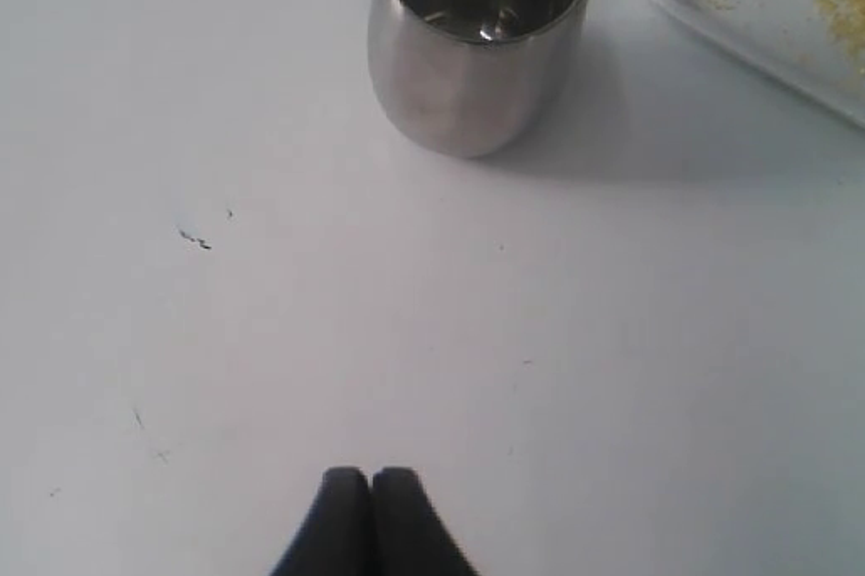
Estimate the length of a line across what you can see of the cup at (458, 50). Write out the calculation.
Real span ≈ 7.0 cm
Opposite edges: (368, 50), (573, 50)
Span in the image = 573 - 368 = 205 px
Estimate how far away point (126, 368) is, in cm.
29.5
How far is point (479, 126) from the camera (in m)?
0.29
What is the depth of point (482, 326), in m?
0.30
